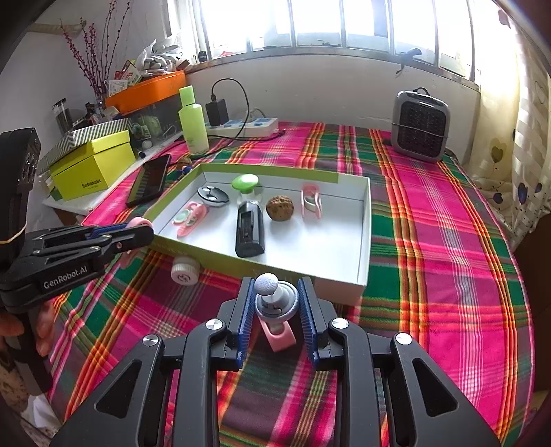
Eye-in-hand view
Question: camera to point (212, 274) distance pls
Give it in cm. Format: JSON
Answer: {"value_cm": 19.8}

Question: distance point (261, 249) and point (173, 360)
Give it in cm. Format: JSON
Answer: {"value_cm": 14.3}

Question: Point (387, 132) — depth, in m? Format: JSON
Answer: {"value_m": 0.436}

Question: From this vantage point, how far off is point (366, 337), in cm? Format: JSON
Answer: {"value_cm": 6.7}

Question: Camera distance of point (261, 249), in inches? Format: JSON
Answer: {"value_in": 7.8}

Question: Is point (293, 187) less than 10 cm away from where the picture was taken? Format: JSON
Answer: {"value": false}

